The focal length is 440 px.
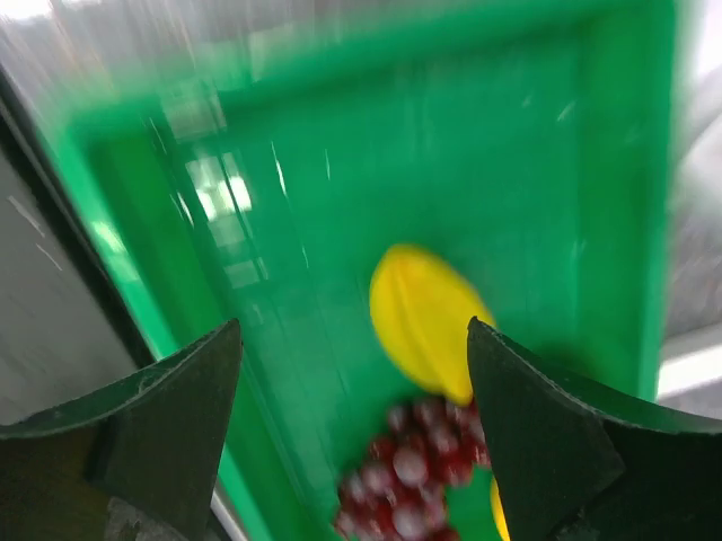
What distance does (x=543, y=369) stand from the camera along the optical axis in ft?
0.328

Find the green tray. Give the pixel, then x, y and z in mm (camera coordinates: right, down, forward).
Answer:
(339, 169), at (-10, -53, 230)

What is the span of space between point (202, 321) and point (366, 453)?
16.3 centimetres

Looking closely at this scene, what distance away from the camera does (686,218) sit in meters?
0.270

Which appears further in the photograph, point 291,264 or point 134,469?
point 291,264

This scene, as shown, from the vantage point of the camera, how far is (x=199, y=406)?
0.362 feet

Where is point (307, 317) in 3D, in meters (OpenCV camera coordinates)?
(-0.031, 0.027, 0.264)

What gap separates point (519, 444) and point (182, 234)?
0.610 feet

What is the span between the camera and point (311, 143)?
0.730ft

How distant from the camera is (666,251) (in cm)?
20.6

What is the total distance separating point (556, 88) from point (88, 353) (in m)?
0.300

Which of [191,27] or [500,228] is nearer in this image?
[191,27]

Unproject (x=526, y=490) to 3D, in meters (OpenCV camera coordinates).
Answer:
(0.038, 0.050, 0.099)

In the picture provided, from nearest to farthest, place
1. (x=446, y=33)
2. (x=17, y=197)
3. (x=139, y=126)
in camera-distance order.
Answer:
(x=446, y=33), (x=139, y=126), (x=17, y=197)

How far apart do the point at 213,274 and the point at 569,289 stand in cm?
21.6

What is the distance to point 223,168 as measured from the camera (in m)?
0.222

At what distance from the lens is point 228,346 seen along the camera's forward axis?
136mm

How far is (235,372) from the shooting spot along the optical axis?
0.470 feet
